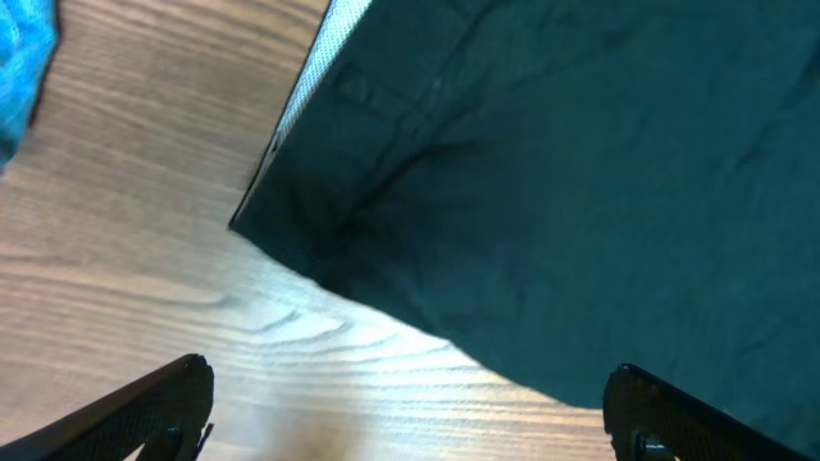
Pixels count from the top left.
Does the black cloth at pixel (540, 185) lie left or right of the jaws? Right.
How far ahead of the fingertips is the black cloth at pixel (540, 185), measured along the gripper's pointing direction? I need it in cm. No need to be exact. 13cm.
